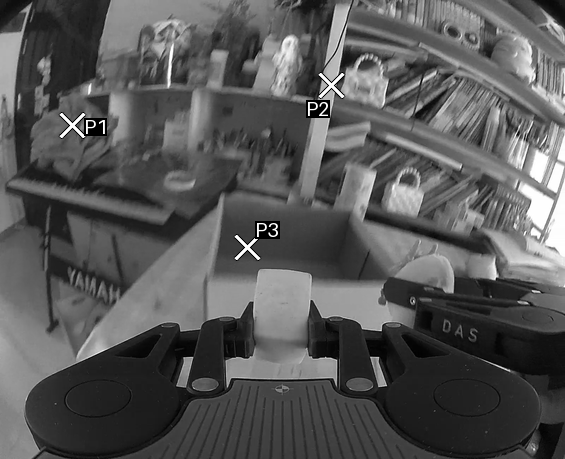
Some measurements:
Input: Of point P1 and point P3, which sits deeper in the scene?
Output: point P1
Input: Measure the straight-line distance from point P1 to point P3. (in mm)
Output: approx. 904 mm
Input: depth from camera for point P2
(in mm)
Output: approx. 602 mm
